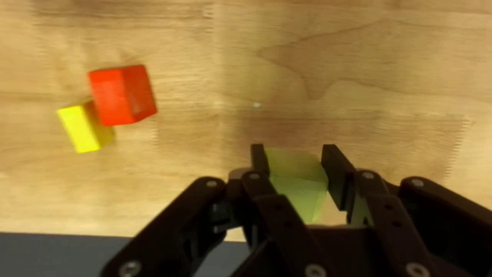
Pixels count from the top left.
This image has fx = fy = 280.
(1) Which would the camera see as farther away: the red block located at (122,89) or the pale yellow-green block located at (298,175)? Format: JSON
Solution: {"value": "red block"}
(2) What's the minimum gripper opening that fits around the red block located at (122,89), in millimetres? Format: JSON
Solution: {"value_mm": 43}
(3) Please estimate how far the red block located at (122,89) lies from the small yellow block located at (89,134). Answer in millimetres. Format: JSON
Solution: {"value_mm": 47}
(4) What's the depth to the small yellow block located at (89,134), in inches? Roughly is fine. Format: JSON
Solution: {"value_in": 8}
